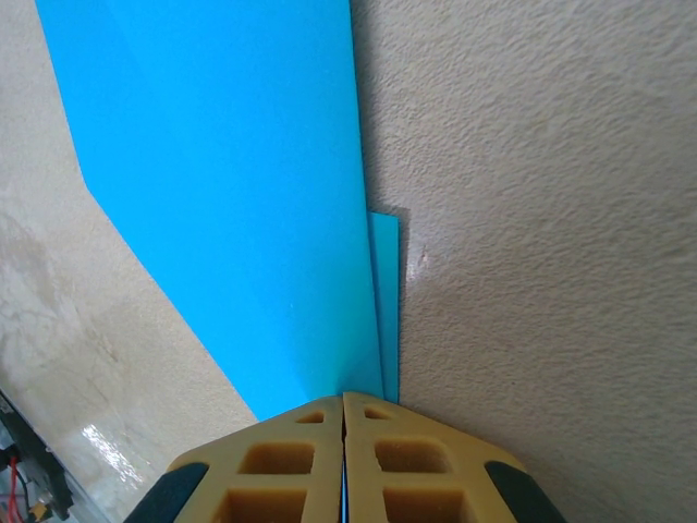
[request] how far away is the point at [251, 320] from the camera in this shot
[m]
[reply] around 0.102 m
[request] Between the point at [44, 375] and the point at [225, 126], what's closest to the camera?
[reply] the point at [225, 126]
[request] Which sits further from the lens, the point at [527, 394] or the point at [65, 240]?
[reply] the point at [65, 240]
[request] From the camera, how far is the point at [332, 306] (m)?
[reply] around 0.083 m
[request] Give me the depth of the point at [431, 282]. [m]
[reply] around 0.070 m
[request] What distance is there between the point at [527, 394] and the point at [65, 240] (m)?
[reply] around 0.165 m
